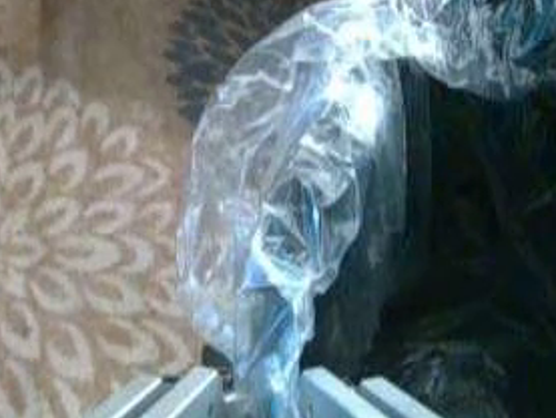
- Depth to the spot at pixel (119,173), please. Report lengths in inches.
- Its depth is about 29.3 in.
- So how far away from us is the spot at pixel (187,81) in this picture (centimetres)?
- 86.3 cm from the camera.
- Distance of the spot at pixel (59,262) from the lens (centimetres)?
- Maybe 65.7 cm.
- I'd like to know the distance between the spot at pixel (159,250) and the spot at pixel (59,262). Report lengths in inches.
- About 4.3 in.
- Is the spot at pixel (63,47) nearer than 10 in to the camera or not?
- No
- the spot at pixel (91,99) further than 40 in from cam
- No
